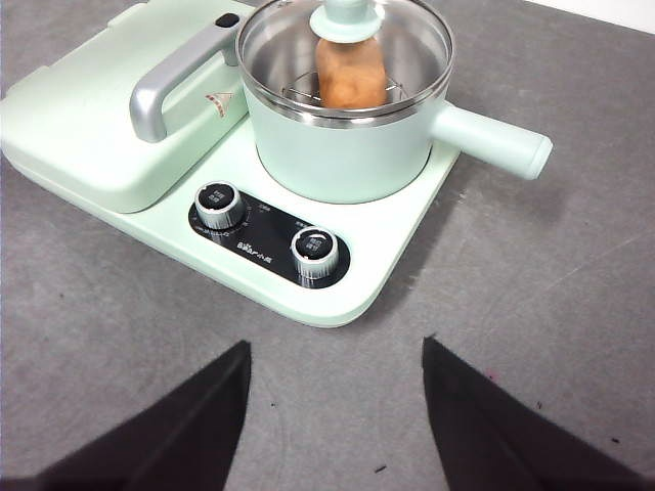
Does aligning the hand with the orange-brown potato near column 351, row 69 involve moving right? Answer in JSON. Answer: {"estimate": true}
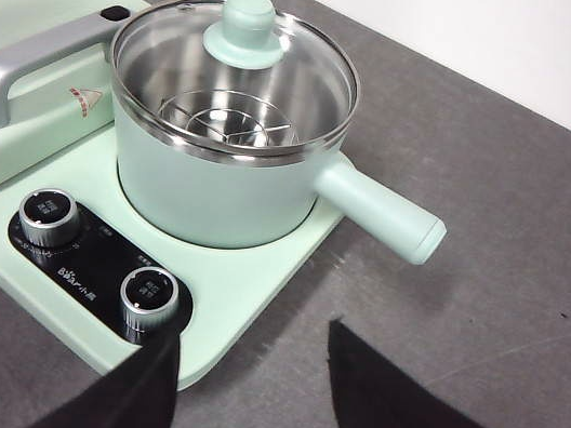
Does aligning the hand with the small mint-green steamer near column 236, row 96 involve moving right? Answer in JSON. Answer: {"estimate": false}
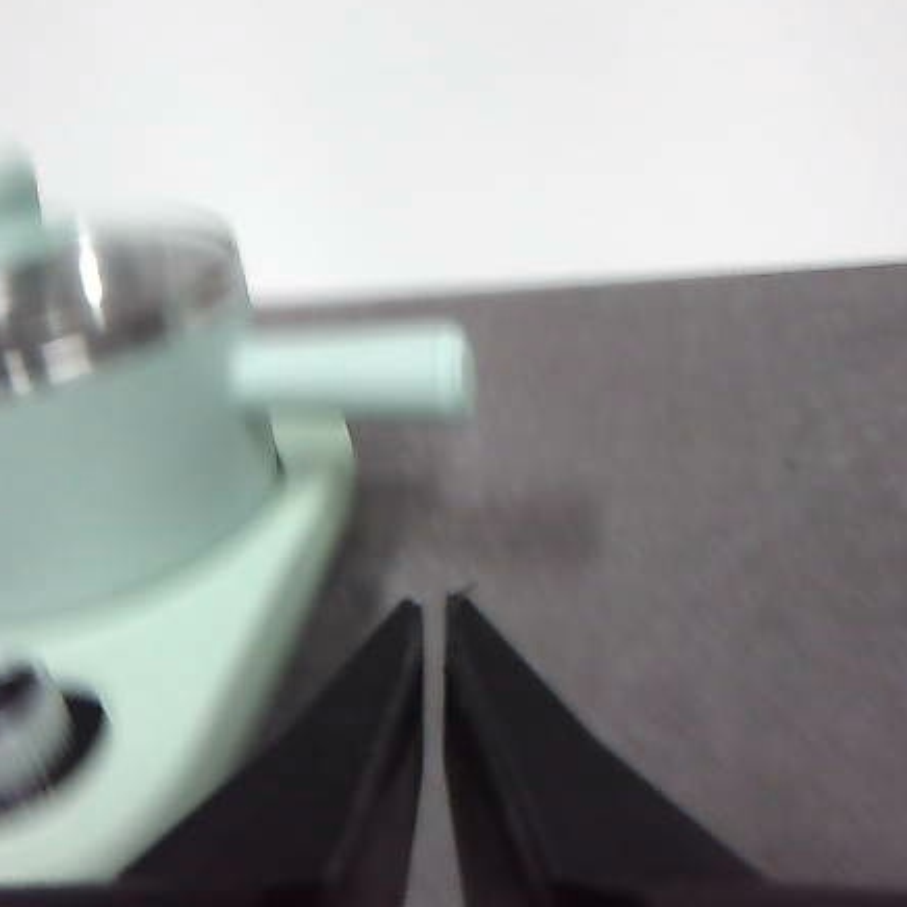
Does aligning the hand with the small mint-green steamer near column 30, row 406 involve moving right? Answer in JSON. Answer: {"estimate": false}
